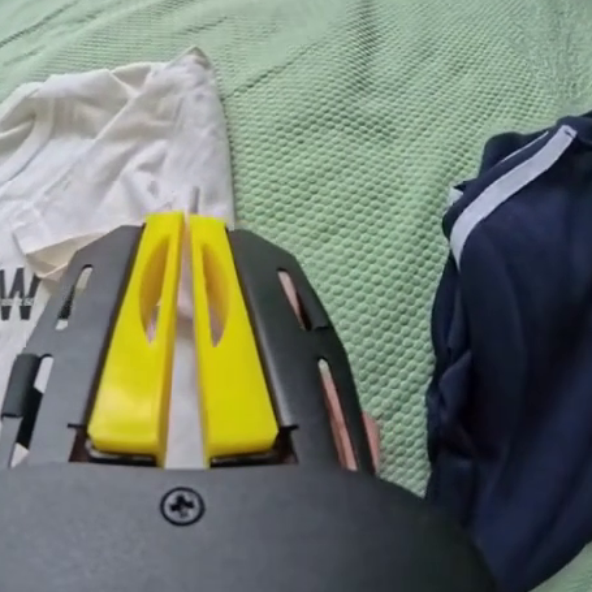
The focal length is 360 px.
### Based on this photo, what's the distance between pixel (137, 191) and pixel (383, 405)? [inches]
10.3 inches

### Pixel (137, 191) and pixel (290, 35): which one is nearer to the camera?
Pixel (137, 191)

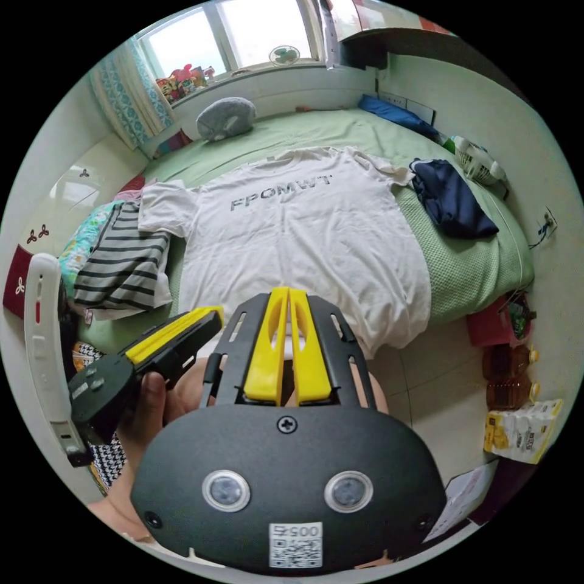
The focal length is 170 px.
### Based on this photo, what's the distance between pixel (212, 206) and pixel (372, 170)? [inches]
21.5 inches

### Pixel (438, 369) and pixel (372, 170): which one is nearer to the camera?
Pixel (372, 170)

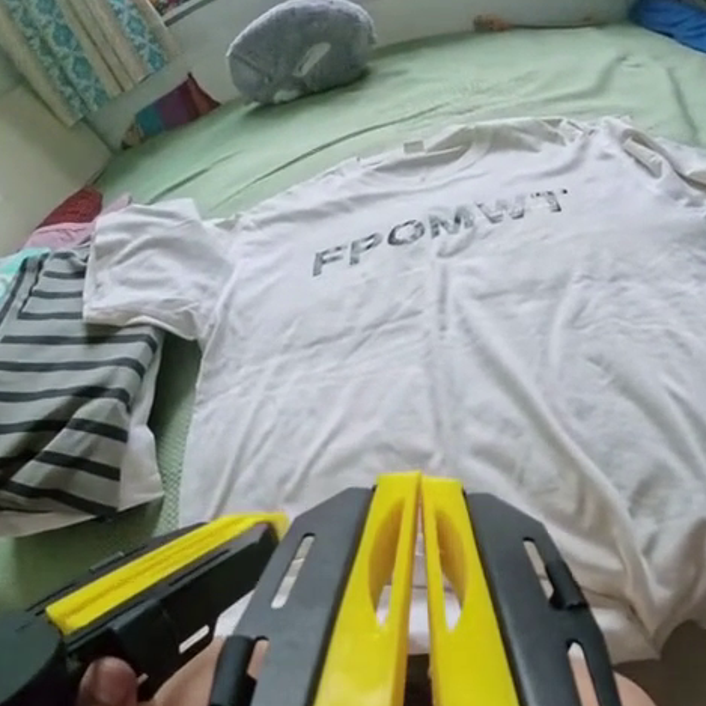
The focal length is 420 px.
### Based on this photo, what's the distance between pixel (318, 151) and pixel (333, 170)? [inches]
6.5 inches

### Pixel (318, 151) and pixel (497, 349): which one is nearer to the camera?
Pixel (497, 349)

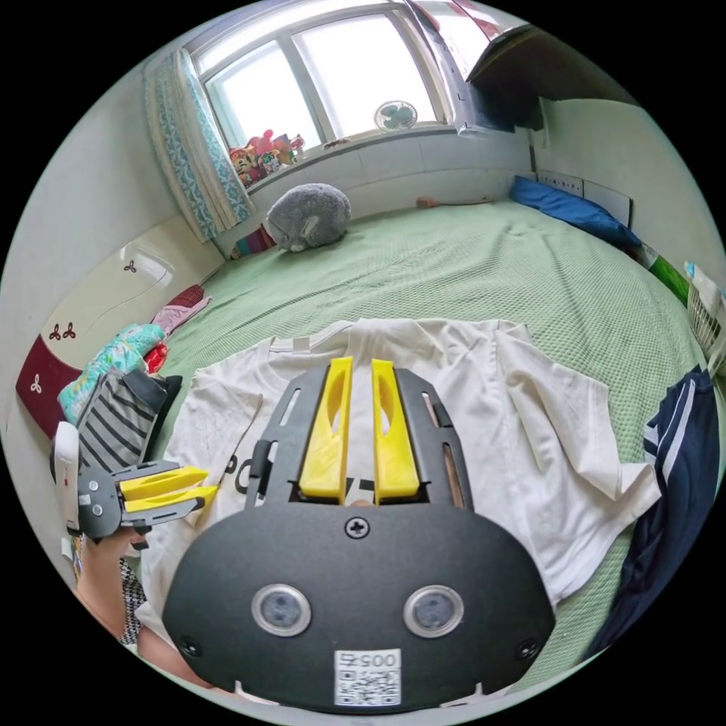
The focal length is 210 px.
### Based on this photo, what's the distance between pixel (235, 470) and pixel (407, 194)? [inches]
62.0 inches

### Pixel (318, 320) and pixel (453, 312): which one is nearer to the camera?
Pixel (453, 312)

